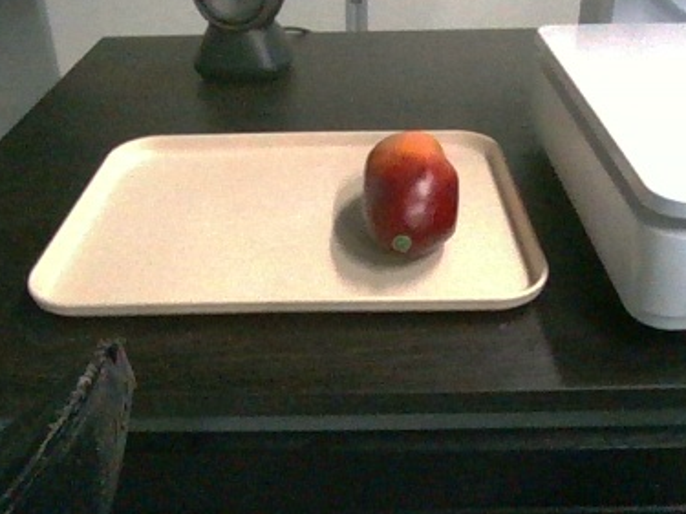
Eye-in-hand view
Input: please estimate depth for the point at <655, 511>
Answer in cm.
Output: About 37.5 cm
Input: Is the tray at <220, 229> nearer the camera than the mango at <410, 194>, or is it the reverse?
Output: The mango
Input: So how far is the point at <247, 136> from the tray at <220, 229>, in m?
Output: About 0.130 m
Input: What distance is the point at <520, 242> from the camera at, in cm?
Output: About 46.0 cm
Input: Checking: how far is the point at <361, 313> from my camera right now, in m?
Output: About 0.413 m
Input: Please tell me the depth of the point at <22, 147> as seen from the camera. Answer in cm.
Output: About 61.6 cm
